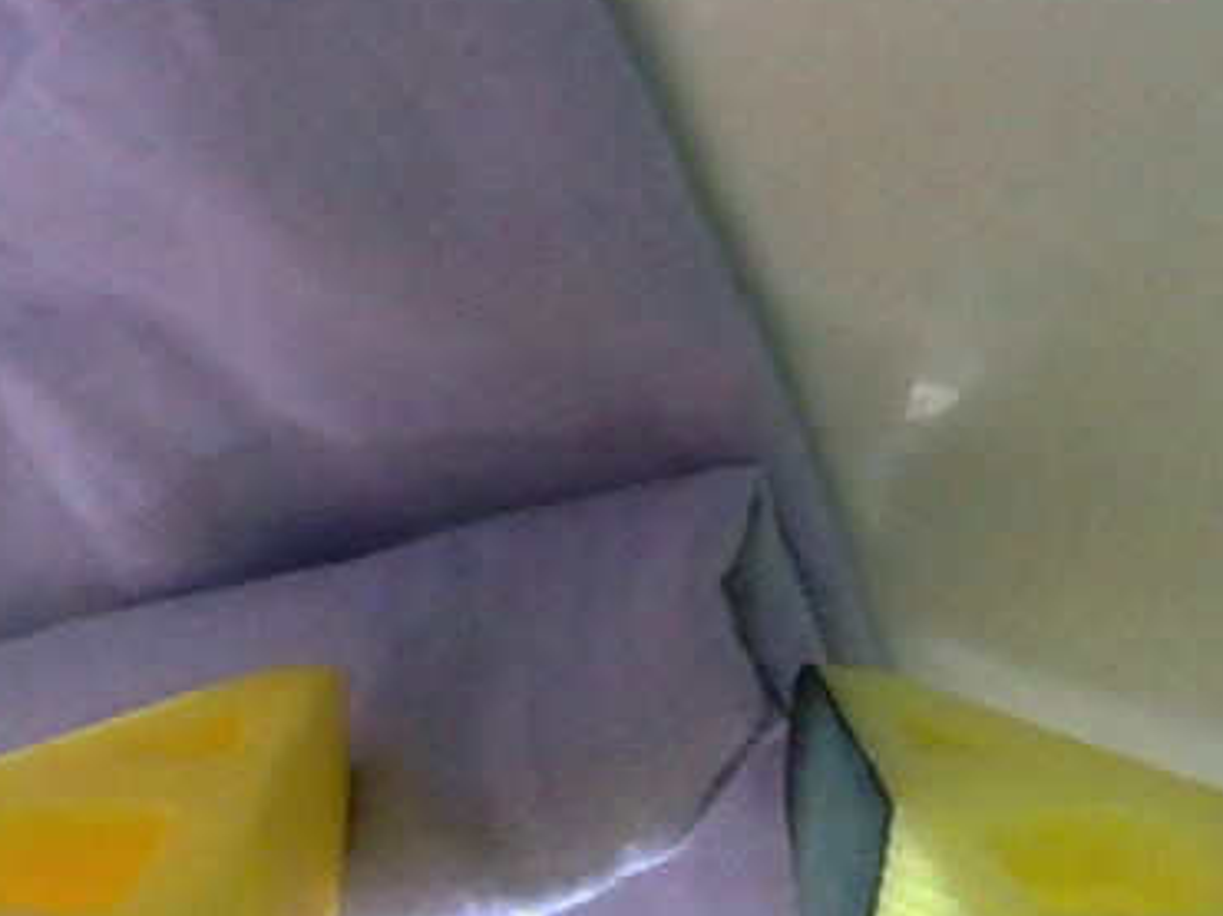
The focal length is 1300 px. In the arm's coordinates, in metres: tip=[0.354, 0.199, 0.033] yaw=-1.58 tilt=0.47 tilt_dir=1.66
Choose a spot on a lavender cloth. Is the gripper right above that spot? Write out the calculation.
Lavender cloth: pixel (160, 200)
Where the gripper would land: (574, 732)
Error right in the image ≈ -0.040 m
Error up in the image ≈ 0.031 m
Image right, in the arm's axes = (cos(yaw), sin(yaw)) = (cos(-1.58), sin(-1.58)) = (-0.009, -1.000)
Image up, in the arm's axes = (-sin(yaw), cos(yaw)) = (1.000, -0.009)
Move = error right × image right + error up × image up = -0.040 × (-0.009, -1.000) + 0.031 × (1.000, -0.009) = (0.031, 0.040) m
Target = tip + move = (0.354, 0.199) + (0.031, 0.040) = (0.385, 0.239) m
Distance to move = √(0.031² + 0.040²) = 0.051 m
Lined up (within 0.02 m)? 0.051 ≥ 0.02, so no
